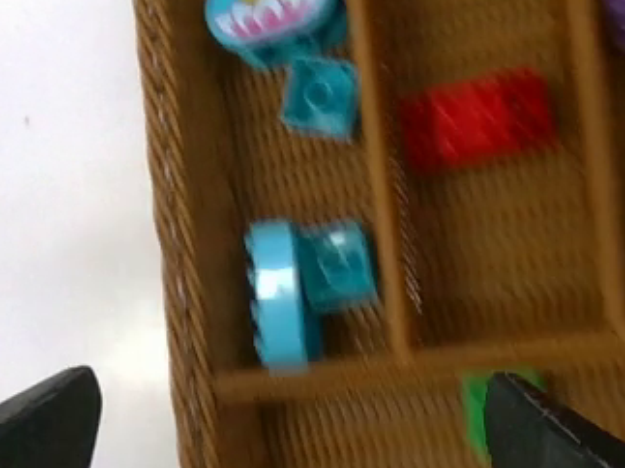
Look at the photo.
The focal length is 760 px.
- If the red lego near column 478, row 120 stays put and the teal legos is nudged sideways toward it, is the teal legos nudged left or right?
= right
- In a horizontally flipped copy of this photo, is the teal legos to the left or right of the red lego near column 478, row 120?
= right
- If this image loads line by line from the bottom up, which of the teal legos or the red lego near column 478, row 120 appears on screen first?
= the teal legos
